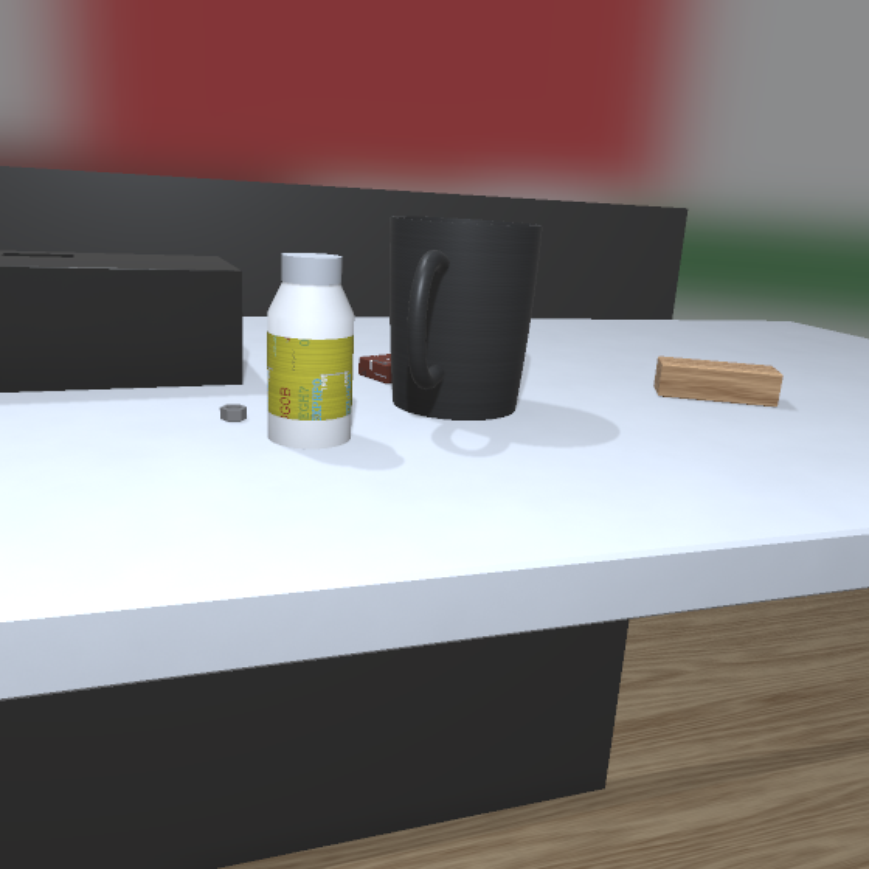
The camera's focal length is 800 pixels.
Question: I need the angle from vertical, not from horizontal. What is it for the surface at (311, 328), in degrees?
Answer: about 1 degree

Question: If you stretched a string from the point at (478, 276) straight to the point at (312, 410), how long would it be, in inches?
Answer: about 4.8 in

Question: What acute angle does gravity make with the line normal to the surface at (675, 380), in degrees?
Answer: about 90 degrees

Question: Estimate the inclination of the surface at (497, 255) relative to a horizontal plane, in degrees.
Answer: about 89 degrees

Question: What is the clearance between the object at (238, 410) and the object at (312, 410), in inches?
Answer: about 0.9 in

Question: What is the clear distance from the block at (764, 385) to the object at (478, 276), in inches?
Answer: about 4.5 in

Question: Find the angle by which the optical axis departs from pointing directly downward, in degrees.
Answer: about 73 degrees

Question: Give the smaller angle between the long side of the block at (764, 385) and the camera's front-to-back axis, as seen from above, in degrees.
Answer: about 82 degrees

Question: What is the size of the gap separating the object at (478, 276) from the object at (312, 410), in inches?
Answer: about 1.1 in

